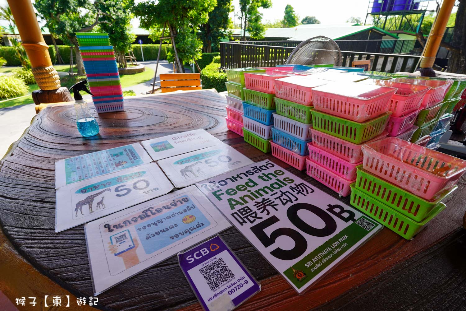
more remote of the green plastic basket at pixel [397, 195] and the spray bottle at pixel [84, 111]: spray bottle
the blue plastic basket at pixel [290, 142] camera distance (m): 0.878
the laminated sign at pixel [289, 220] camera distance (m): 0.661
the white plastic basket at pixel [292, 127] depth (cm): 85.1
